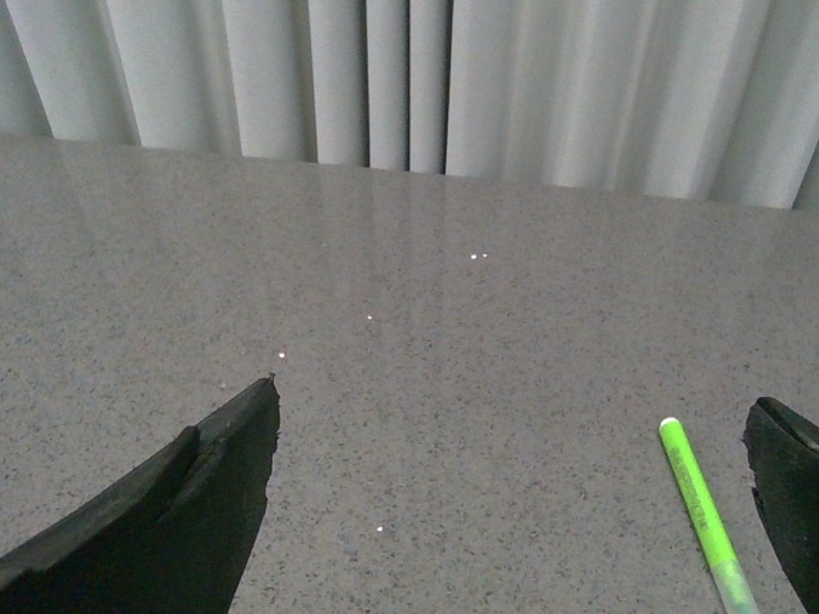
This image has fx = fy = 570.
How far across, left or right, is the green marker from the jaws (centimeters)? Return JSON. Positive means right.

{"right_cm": 13.1}

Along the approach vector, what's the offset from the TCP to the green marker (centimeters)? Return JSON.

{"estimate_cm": 9.4}

